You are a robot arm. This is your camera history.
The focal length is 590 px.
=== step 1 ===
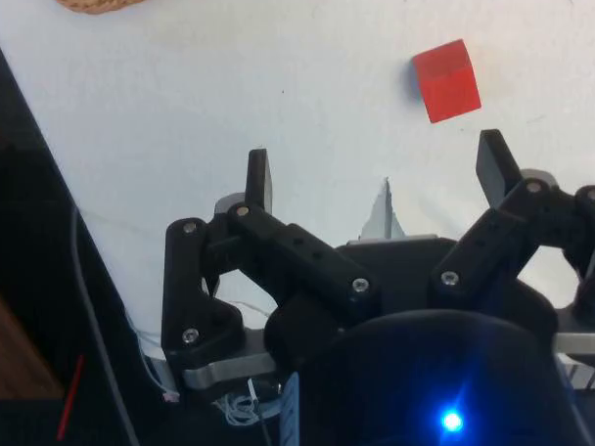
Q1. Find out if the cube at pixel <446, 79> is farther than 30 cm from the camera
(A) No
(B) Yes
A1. B

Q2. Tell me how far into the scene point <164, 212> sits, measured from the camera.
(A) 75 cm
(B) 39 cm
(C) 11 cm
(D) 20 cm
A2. A

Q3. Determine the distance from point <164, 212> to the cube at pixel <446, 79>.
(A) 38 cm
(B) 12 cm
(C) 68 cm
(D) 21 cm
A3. A

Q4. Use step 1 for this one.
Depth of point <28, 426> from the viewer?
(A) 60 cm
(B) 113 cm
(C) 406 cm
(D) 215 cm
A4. B

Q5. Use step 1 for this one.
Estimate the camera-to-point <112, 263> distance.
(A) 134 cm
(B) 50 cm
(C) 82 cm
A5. C

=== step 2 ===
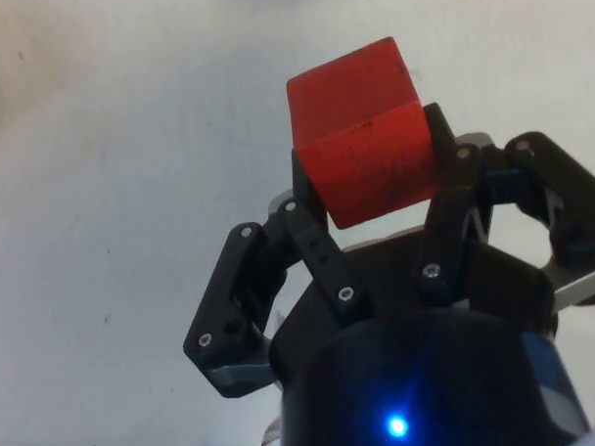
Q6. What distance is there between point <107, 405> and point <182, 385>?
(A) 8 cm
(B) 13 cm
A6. A

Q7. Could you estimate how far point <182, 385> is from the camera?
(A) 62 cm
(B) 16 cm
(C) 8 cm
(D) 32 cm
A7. A

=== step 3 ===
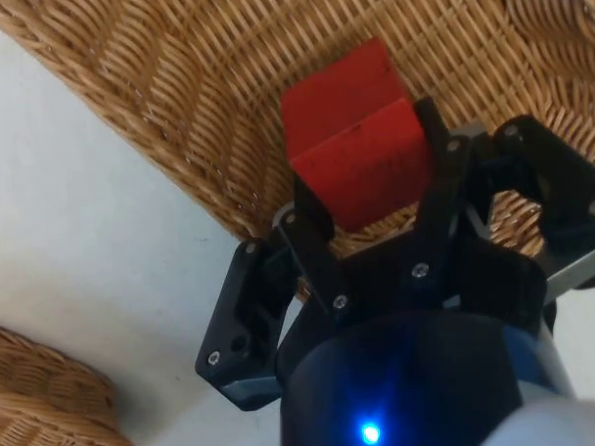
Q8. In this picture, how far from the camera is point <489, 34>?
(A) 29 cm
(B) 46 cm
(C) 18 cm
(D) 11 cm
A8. A

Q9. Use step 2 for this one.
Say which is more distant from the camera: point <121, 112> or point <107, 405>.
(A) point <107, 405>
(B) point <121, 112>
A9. A

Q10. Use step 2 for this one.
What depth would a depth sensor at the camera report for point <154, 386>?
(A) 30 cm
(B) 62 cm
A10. B

